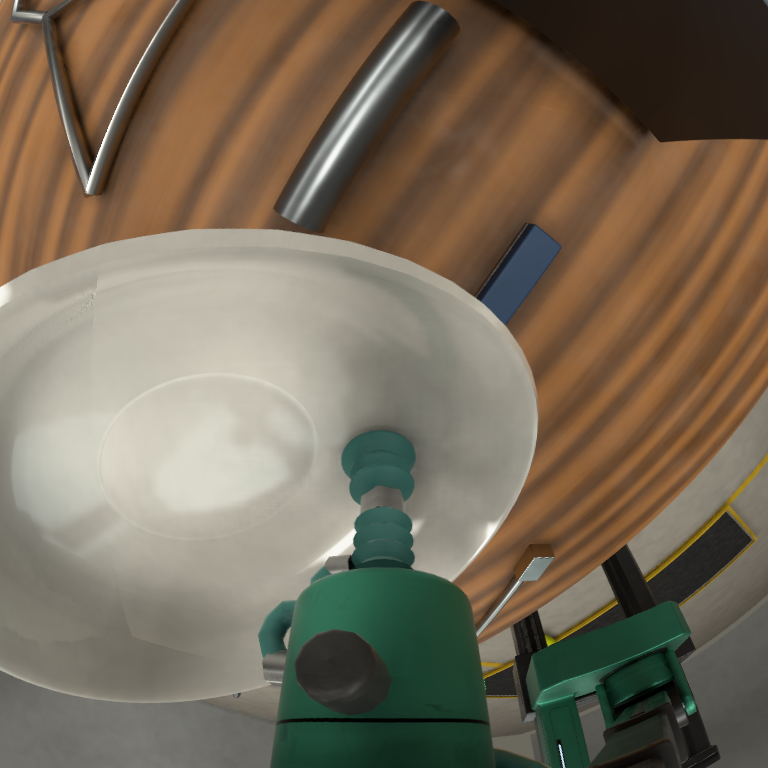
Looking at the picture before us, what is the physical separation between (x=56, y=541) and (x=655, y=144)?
39.8cm

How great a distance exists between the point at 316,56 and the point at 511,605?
647mm

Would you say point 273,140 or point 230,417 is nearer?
point 230,417

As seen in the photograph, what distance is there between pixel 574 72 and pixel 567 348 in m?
0.214

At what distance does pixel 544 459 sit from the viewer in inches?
12.71

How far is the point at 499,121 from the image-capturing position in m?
0.195

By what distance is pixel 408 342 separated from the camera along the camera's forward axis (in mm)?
85

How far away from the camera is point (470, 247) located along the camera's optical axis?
23.7cm

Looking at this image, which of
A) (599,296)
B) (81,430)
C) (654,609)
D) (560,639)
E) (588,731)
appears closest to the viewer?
(81,430)

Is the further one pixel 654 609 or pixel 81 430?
pixel 654 609

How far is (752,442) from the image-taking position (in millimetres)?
1445

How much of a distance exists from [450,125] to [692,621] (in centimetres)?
555.5

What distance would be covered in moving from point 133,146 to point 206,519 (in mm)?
267

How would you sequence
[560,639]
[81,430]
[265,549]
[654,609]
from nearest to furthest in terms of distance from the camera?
1. [81,430]
2. [265,549]
3. [654,609]
4. [560,639]

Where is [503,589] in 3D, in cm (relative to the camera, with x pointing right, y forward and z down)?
(15.9, 42.9, 27.4)

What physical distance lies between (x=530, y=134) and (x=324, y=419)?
0.749 feet

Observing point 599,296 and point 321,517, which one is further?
point 599,296

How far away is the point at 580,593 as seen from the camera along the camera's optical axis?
2.008 metres

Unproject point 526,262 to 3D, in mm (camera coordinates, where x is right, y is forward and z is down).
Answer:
(93, 223, -79)

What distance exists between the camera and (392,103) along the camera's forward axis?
168mm

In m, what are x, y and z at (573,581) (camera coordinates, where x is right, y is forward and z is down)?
(0.271, 0.435, 0.283)

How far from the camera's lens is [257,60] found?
0.172m

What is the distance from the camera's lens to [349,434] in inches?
4.65
